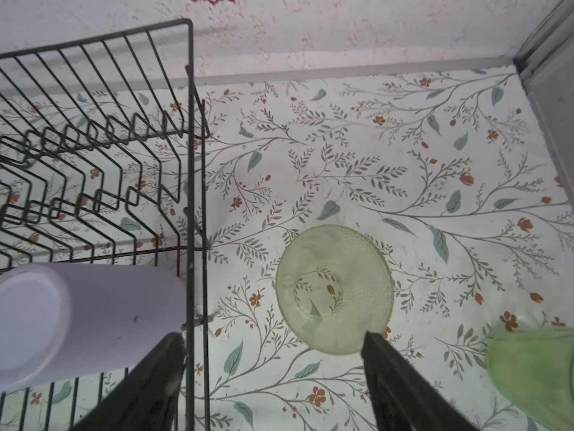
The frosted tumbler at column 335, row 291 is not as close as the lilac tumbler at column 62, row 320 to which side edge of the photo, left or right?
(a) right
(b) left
(b)
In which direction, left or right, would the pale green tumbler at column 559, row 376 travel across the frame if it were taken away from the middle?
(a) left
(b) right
(b)
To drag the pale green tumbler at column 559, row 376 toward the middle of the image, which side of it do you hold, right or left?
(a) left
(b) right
(a)
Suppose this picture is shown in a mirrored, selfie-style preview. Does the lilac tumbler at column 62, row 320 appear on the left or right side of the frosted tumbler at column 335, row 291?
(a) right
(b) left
(a)
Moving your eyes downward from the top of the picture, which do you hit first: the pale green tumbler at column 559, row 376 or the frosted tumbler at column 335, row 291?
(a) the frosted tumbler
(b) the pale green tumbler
(a)
